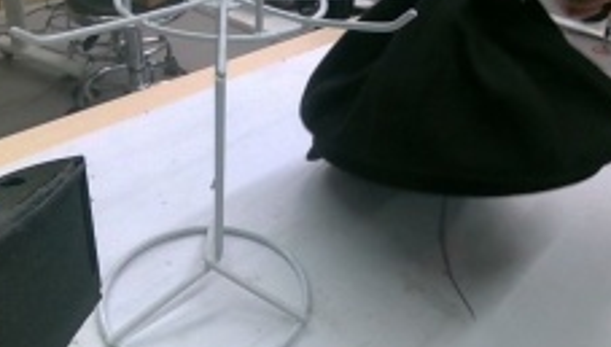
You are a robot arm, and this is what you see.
Measured from the camera, the point at [251, 240] is 17.5 inches away.
The camera sees the point at [448, 12] at a depth of 14.6 inches.
Measured from the camera, the point at [195, 103] is 24.5 inches away.
From the lens, the point at [469, 291] is about 16.4 inches away.
The point at [294, 138] has a depth from the camera of 22.7 inches.
